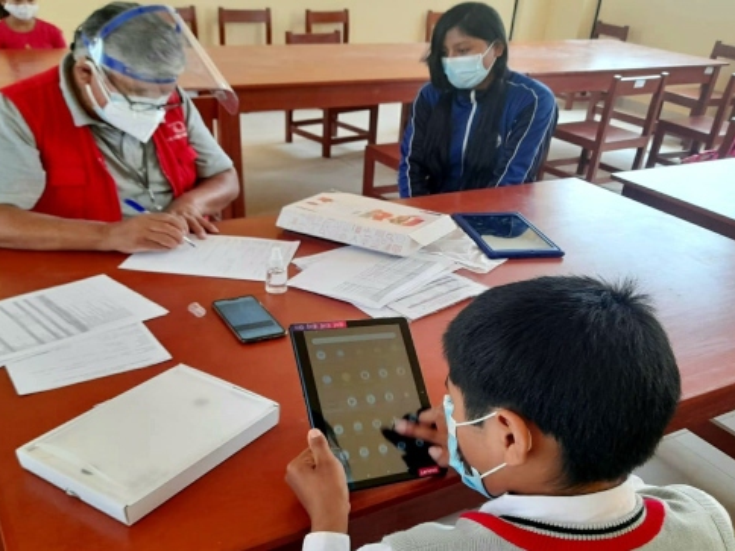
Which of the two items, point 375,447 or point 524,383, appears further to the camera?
point 375,447

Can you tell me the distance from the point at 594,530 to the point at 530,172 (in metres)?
1.68

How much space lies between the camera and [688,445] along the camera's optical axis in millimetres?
1958

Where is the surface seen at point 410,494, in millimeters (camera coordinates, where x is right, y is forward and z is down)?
(55, 817, 279)

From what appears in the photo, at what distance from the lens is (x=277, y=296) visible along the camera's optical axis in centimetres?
119

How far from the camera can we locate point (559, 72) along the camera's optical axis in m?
3.39

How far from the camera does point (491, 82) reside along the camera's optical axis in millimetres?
2126

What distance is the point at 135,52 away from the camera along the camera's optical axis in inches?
51.4

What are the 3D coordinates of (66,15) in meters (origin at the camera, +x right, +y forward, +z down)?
(-2.07, 4.42, -1.78)

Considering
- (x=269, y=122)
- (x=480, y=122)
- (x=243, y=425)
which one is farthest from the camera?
(x=269, y=122)

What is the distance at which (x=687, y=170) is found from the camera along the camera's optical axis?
7.10ft

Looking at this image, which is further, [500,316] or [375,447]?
[375,447]

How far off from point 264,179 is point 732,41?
394 cm

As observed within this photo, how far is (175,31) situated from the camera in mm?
1358

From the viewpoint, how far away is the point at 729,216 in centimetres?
179

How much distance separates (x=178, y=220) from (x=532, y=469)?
36.9 inches

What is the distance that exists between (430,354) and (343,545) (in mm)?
405

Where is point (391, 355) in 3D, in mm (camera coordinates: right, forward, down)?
(34, 925, 116)

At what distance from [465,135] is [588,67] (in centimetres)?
177

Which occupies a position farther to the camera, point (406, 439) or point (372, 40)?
point (372, 40)

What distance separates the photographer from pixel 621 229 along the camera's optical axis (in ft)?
5.28

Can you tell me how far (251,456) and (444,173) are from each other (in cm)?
163

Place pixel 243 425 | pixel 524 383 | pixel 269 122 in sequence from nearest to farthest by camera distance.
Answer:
pixel 524 383 < pixel 243 425 < pixel 269 122
